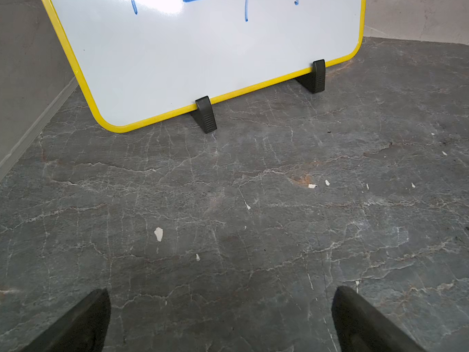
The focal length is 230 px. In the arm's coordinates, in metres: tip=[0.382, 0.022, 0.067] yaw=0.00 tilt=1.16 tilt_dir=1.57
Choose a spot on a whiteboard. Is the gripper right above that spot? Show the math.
Whiteboard: pixel (163, 41)
Going straight down, the gripper lands at: (221, 327)
Gap right in the picture ≈ -0.047 m
Gap up in the picture ≈ 0.181 m
Picture right, in the arm's axes = (cos(yaw), sin(yaw)) = (cos(0.00), sin(0.00)) = (1.000, 0.000)
Picture up, in the arm's axes = (-sin(yaw), cos(yaw)) = (0.000, 1.000)
Move = gap right × picture right + gap up × picture up = -0.047 × (1.000, 0.000) + 0.181 × (0.000, 1.000) = (-0.047, 0.181) m
New position = tip + move = (0.382, 0.022) + (-0.047, 0.181) = (0.335, 0.203) m
Distance to move = √((-0.047)² + 0.181²) = 0.187 m
Lined up (within 0.02 m)? 0.187 ≥ 0.02, so no
